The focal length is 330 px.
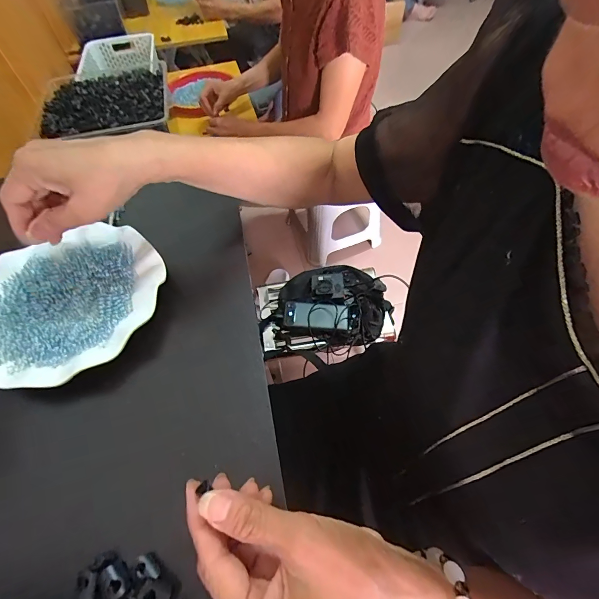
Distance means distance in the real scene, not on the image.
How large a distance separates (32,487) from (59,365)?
0.326 ft

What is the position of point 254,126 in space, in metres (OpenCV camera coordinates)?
(-0.112, -0.426, 0.824)

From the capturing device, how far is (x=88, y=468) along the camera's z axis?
0.301 m

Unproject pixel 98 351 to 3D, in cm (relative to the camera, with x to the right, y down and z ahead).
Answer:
(-17.9, 4.6, 29.7)

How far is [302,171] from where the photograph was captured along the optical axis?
36.7cm

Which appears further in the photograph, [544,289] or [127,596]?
[127,596]

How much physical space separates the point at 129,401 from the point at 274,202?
0.261 meters

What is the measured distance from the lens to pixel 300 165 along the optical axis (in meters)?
0.363

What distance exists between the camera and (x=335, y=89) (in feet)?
2.426

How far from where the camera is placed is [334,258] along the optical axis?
1.242 m

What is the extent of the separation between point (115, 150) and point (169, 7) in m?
1.543

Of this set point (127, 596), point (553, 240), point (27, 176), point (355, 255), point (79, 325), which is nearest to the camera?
point (553, 240)

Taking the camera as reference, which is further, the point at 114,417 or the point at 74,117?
the point at 74,117

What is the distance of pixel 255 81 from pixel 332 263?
62.8 centimetres

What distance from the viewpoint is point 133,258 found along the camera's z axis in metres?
0.352

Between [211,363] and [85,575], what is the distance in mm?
189

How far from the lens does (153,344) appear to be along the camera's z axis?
343 mm

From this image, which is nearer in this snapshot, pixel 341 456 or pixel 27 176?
pixel 27 176

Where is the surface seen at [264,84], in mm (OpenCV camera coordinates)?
(-96, -591, 918)

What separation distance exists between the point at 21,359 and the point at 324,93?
0.747 m

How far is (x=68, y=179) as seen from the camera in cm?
26.5

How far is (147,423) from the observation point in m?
0.334

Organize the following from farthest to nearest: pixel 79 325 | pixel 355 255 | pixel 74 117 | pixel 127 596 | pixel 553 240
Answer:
pixel 355 255, pixel 74 117, pixel 79 325, pixel 127 596, pixel 553 240
